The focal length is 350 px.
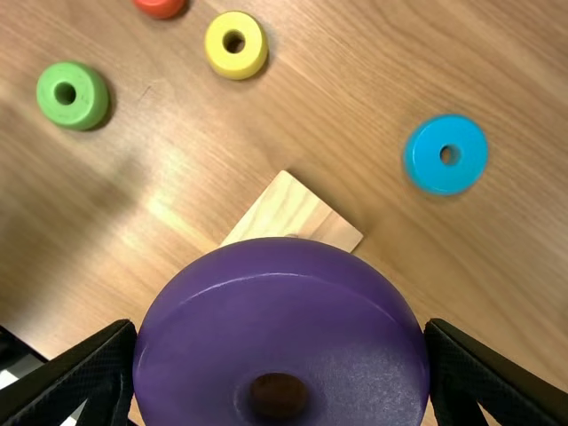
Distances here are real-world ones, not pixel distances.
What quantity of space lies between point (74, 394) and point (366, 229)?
0.252 m

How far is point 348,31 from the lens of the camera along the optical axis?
271 millimetres

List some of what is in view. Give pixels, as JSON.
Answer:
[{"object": "purple ring", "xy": [223, 356]}, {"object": "light blue ring", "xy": [445, 155]}]

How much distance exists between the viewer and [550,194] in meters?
0.281

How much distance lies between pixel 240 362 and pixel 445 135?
0.246 metres

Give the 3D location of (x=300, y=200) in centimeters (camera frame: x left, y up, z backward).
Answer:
(-1.7, 1.1, -27.0)

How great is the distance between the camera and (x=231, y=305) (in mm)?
75

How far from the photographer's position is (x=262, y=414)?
3.38 inches

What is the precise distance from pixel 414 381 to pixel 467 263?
247 millimetres

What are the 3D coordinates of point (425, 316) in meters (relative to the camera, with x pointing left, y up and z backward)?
(-0.128, -0.089, -0.298)

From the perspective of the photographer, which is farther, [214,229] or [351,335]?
[214,229]

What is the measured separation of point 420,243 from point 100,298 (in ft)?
0.932

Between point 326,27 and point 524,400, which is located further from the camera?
point 326,27

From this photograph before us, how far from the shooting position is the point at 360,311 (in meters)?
0.075

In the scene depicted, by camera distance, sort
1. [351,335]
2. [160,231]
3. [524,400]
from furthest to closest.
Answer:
[160,231]
[351,335]
[524,400]

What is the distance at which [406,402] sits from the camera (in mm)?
82

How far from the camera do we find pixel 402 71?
273 millimetres

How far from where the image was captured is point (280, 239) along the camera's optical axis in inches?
3.39
